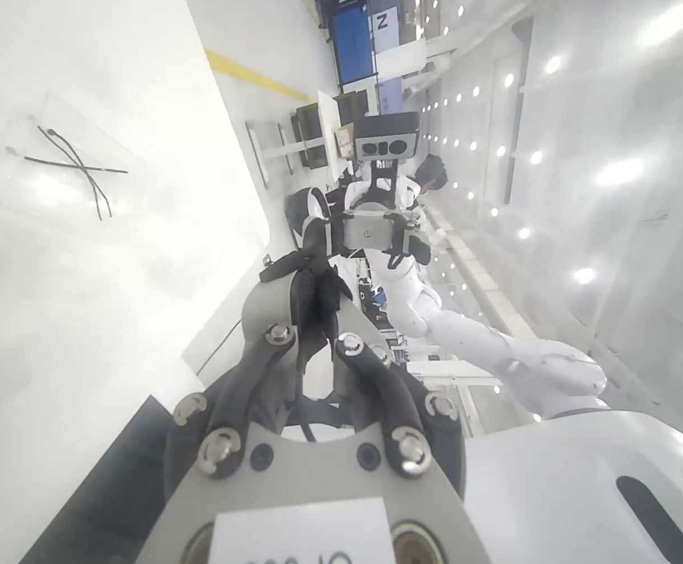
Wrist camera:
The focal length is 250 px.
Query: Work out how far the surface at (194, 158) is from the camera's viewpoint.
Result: Around 15.8 inches
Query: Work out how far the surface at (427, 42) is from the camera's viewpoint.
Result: Around 197.1 inches
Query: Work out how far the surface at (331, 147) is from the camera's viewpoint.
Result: Around 72.2 inches
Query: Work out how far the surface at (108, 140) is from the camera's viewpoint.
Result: Around 10.5 inches
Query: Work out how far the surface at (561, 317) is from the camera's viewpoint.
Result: Around 177.2 inches
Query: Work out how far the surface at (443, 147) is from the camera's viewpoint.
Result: Around 240.1 inches
